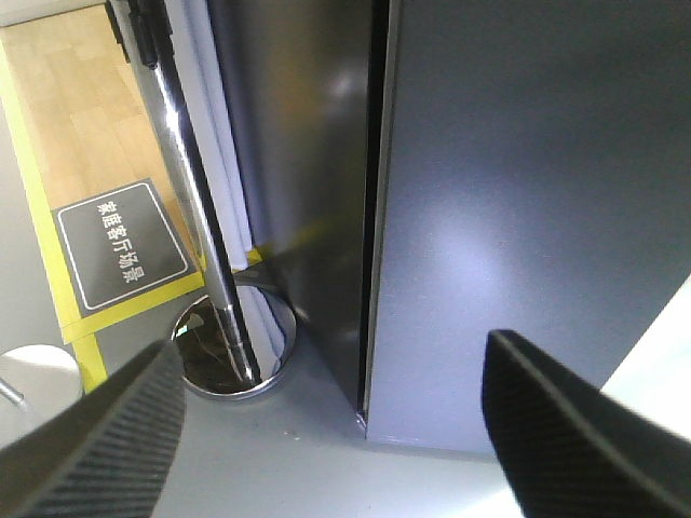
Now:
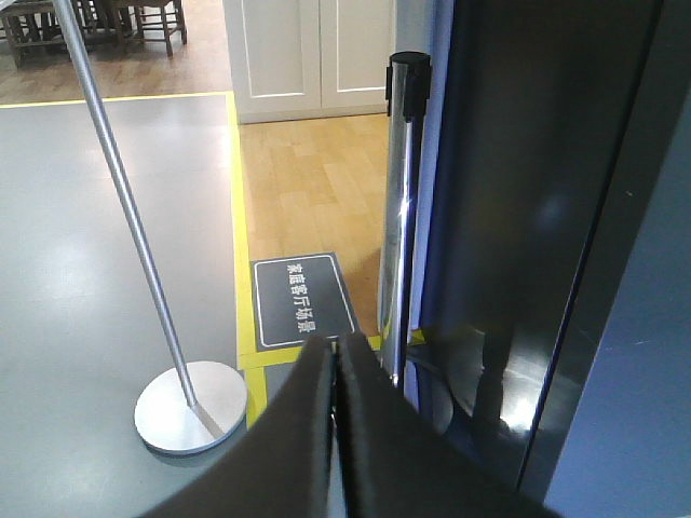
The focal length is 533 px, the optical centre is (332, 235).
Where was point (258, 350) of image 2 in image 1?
[83, 315]
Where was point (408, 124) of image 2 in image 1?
[154, 70]
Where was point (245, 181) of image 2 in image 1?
[23, 106]
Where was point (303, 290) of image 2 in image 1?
[122, 232]
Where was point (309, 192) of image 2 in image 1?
[106, 106]
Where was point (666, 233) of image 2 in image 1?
[433, 186]
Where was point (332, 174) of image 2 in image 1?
[128, 78]
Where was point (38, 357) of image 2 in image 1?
out of view
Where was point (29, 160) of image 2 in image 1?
out of view
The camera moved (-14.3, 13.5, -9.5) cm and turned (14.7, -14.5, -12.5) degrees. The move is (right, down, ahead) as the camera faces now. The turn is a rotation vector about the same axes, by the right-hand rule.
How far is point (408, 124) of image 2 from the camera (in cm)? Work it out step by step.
In image 1: (154, 70)
Lens distortion: small
Corrected for the turn = (154, 70) rotated by (-14.7, 14.5, 12.5) degrees = (321, 198)
Disparity in x = 321 - 408 = -87 px
Pixels from centre = 321 - 332 = -11 px
Depth = (focal length * move right - pixels from centre * move ahead) / disparity = (533 * (-14.3) - (-11) * (-9.5)) / (-87) = (-7621.9 - 104.5) / (-87) = -7726.4 / (-87) = 88.8 cm
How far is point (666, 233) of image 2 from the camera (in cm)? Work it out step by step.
In image 1: (433, 186)
Lens distortion: small
Corrected for the turn = (433, 186) rotated by (-14.7, 14.5, 12.5) degrees = (579, 367)
Disparity in y = 367 - 233 = 134 px
Pixels from centre = 367 - 235 = 132 px
Depth = (focal length * move down - pixels from centre * move ahead) / disparity = (533 * 13.5 - 132 * (-9.5)) / 134 = (7195.5 - (-1254)) / 134 = 8449.5 / 134 = 63.1 cm
